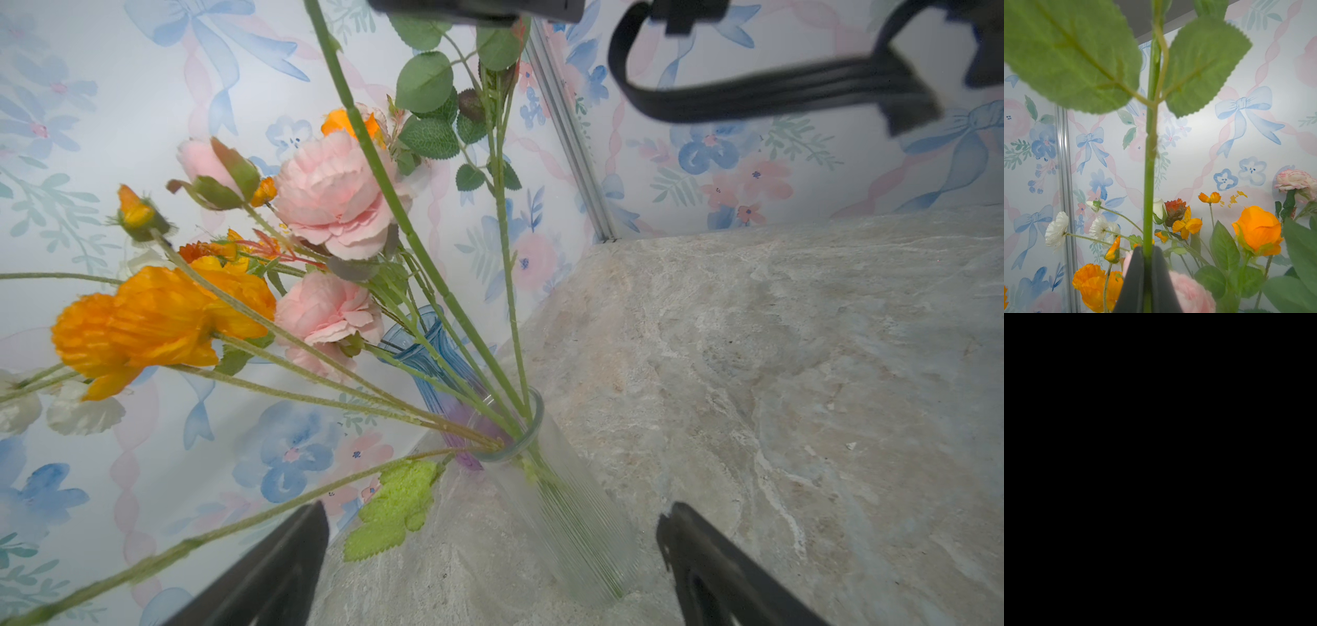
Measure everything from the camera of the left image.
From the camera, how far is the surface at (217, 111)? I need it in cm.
47.2
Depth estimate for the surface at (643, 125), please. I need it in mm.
707
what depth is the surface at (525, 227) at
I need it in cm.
78.9
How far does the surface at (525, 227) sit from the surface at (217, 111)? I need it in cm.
54.9
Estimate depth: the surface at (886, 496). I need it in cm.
28.0
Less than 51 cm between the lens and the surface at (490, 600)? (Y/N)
Y.
